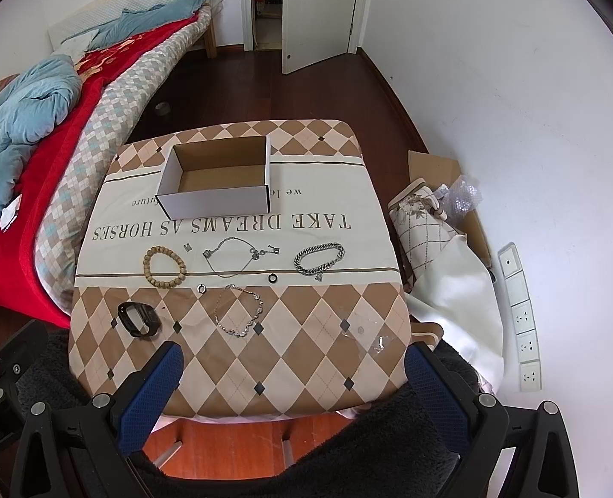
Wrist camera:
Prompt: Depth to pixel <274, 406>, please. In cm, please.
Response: That's 30.1 cm.

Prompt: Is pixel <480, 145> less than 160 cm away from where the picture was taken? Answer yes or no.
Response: yes

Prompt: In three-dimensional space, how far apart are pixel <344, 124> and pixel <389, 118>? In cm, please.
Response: That's roughly 98.8 cm.

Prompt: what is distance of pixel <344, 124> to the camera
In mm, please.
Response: 567 mm.

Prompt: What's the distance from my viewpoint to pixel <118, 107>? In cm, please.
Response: I'd say 58.8 cm.

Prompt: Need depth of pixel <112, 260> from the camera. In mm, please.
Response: It's roughly 374 mm from the lens.

